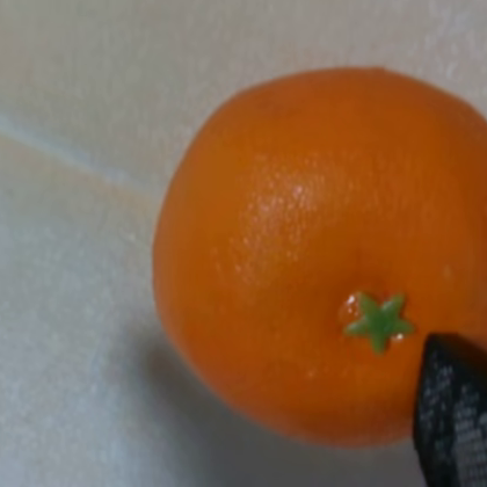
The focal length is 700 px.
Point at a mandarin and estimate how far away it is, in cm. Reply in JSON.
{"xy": [342, 251], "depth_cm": 11.3}
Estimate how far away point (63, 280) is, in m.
0.179
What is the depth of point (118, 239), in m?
0.175
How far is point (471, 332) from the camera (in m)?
0.116
